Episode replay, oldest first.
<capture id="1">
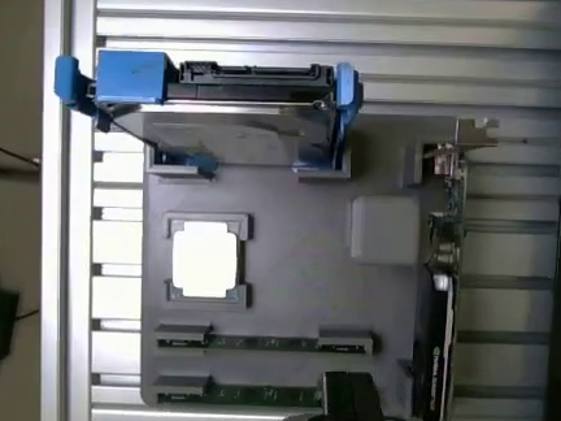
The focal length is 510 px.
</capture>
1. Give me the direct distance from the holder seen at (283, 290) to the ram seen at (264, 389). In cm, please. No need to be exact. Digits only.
7
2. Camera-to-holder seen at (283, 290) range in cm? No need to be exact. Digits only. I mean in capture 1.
35
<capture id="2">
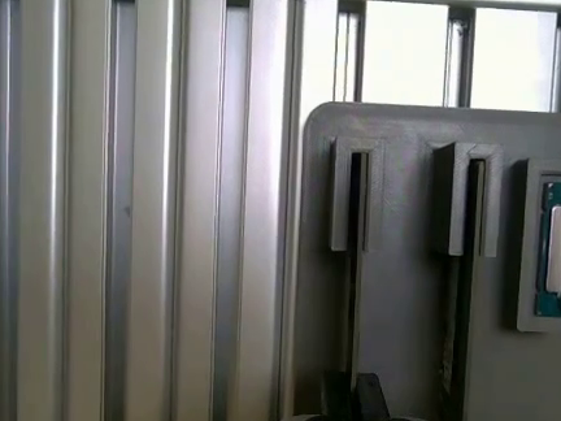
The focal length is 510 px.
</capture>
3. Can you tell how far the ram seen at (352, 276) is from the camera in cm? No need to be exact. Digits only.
17
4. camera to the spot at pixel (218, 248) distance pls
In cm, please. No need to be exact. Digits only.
19
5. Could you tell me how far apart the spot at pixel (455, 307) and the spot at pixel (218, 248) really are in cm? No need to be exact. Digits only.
8
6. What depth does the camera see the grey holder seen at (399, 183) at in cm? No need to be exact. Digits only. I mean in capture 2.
18
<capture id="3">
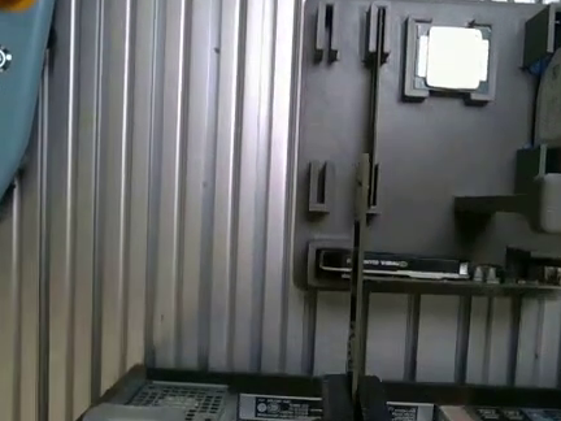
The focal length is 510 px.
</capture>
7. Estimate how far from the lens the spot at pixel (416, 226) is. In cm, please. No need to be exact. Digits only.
37
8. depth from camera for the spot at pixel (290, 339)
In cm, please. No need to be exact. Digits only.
38
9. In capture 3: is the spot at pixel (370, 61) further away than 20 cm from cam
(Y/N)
Y
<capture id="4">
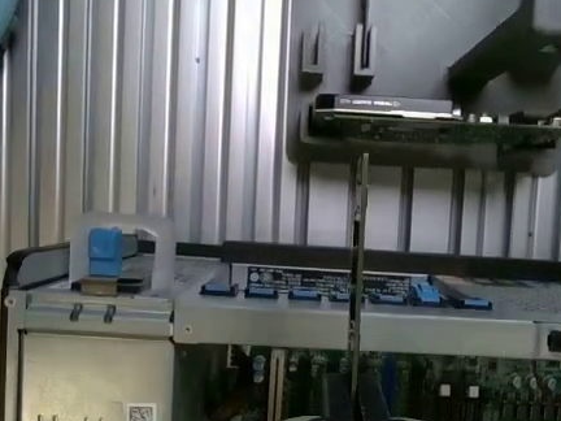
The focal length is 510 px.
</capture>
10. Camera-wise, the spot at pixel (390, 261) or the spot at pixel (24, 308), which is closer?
spot at pixel (24, 308)
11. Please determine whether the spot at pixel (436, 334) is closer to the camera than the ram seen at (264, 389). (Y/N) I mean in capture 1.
Y
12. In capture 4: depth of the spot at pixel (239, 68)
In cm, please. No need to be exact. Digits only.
39
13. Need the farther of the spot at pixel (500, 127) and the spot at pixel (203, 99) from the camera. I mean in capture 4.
spot at pixel (203, 99)
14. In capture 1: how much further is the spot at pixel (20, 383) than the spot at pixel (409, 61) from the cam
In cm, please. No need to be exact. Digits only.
91
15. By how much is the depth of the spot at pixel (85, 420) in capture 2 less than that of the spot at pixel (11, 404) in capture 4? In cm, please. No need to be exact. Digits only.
4
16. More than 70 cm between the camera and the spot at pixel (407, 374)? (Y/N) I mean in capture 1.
N
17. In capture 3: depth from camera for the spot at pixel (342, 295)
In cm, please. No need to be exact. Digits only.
38
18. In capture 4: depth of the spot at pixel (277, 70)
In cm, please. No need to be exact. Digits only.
39
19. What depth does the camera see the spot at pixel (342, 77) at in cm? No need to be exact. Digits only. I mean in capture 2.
19
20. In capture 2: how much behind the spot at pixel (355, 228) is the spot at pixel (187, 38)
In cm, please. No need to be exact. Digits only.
3
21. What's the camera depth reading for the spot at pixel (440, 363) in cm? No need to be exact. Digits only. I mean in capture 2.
17
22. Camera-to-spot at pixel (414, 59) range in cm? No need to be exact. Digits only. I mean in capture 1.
36
